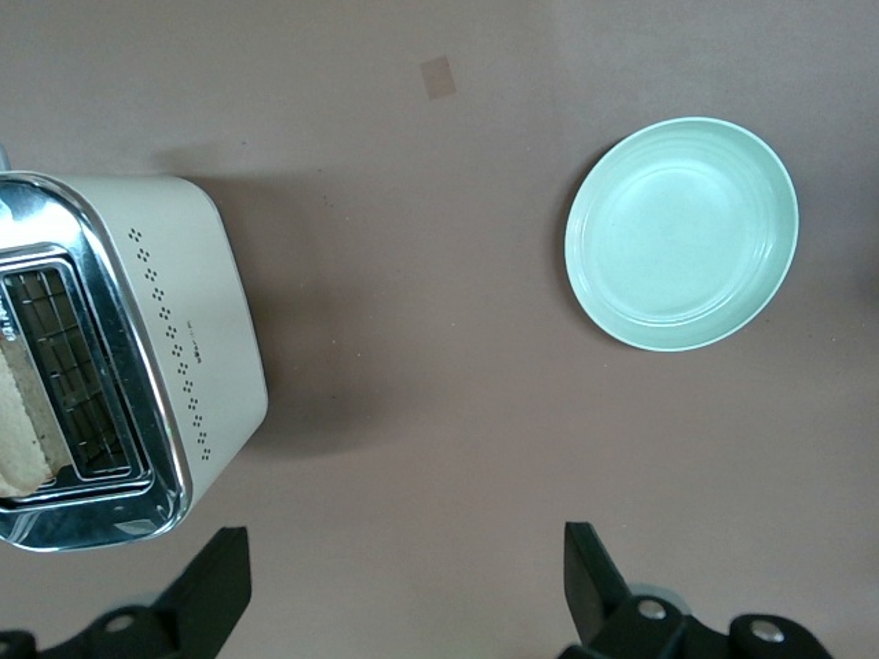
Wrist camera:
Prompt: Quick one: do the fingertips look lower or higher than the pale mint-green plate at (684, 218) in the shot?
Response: The fingertips are lower in the shot.

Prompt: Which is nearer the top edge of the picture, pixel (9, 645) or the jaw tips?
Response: The jaw tips are nearer the top of the picture than pixel (9, 645).

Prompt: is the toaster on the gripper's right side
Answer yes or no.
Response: No

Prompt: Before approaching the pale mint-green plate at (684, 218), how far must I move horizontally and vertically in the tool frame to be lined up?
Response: Shift 0.222 m to the right and 0.138 m up.

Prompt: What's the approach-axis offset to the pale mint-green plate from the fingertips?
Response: Looks like 0.317 m.

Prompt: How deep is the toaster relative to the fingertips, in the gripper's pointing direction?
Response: Still 0.165 m.

